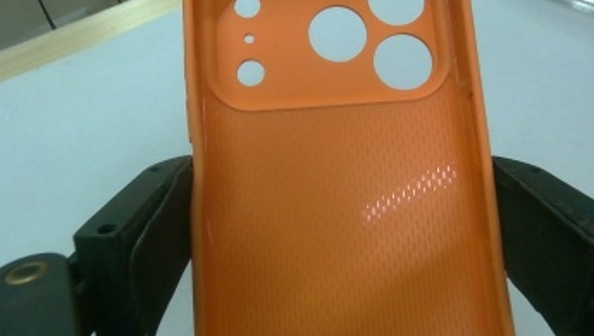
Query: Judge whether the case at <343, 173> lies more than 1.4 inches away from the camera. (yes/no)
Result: yes
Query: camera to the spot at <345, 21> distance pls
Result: Its depth is about 11.6 inches.
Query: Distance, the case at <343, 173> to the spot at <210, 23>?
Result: I get 1.9 inches.
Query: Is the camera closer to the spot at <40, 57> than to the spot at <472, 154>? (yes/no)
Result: no
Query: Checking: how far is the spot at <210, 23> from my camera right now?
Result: It's about 3.5 inches away.
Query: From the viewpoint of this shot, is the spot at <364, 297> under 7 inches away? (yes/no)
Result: yes
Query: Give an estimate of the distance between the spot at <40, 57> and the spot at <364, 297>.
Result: Close to 15.0 inches.
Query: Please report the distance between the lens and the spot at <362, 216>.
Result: The camera is 3.4 inches from the spot at <362, 216>.
